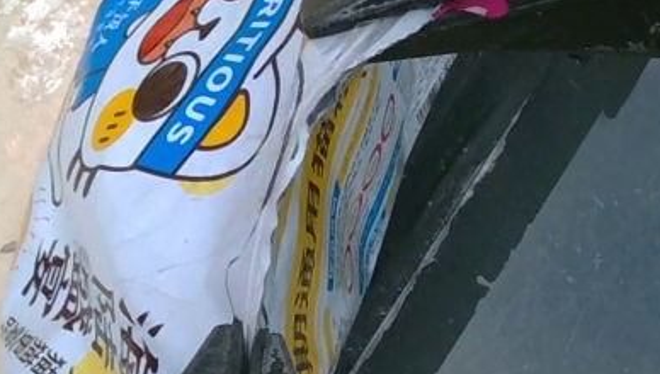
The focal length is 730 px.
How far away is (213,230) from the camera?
0.526ft

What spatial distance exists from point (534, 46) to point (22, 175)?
1.068 feet

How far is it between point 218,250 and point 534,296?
1.222ft

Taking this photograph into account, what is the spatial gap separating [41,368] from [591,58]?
0.416 meters

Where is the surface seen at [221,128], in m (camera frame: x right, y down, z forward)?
(-0.026, -0.014, 0.173)

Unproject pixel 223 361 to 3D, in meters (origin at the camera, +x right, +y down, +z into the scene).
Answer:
(-0.018, 0.029, 0.119)

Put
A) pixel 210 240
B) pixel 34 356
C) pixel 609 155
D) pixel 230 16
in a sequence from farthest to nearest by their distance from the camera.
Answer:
pixel 609 155 → pixel 34 356 → pixel 230 16 → pixel 210 240

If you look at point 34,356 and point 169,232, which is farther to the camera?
point 34,356

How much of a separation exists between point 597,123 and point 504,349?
16.6cm

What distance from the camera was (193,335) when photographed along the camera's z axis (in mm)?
155

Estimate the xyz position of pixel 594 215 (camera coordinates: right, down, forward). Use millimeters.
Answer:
(179, 20, 506)

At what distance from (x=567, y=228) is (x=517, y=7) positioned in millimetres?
396

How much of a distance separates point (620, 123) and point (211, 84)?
0.401m

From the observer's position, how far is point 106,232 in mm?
182

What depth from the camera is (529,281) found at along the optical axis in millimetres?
488

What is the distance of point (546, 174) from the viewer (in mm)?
493

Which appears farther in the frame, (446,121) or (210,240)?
(446,121)

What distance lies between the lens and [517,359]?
0.484 meters

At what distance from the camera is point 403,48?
150mm

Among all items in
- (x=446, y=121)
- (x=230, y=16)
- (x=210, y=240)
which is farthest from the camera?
(x=446, y=121)

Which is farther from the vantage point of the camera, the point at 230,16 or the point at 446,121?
the point at 446,121

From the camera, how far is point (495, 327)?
0.478 m

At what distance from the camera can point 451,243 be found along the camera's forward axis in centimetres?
46.8
